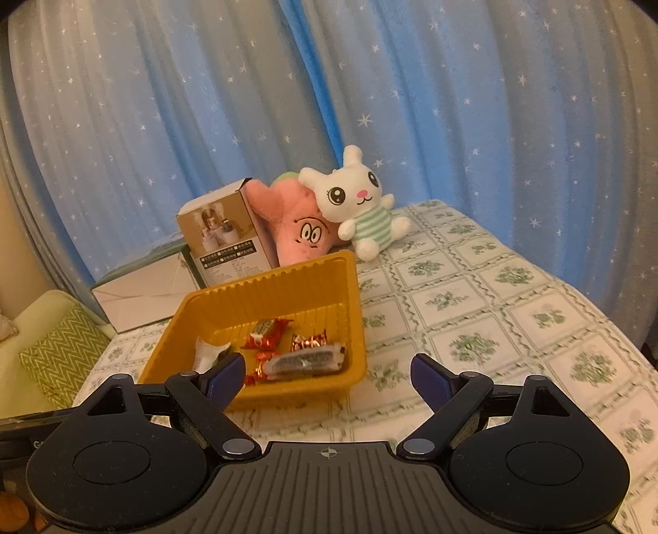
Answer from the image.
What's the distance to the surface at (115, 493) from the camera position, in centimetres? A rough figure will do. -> 4 cm
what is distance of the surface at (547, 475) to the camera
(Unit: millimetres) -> 39 mm
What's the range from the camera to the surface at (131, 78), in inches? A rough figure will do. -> 25 in
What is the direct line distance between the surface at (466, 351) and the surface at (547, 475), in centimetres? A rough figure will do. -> 28 cm
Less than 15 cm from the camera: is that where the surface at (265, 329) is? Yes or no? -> no
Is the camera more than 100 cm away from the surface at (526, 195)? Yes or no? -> no
